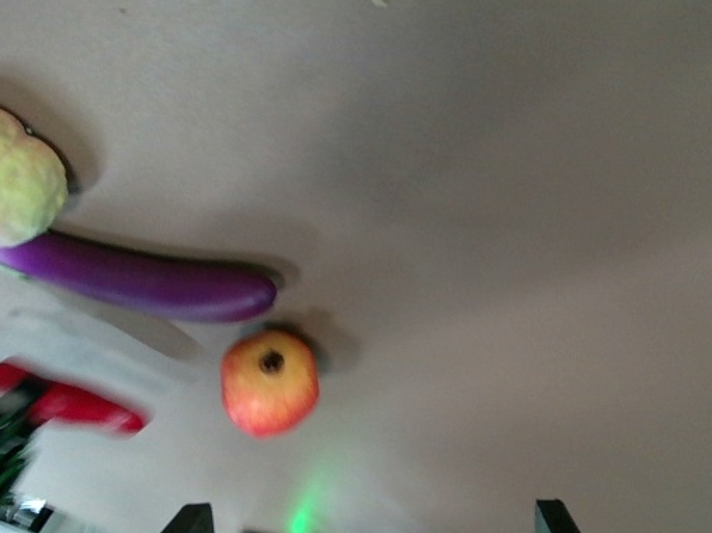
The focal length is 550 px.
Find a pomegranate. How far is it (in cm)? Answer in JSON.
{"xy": [270, 382], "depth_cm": 37.7}
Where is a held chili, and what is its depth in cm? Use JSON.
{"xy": [72, 403], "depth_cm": 49.7}
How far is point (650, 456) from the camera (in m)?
0.426
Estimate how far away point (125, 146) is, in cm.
30.9
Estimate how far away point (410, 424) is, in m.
0.484
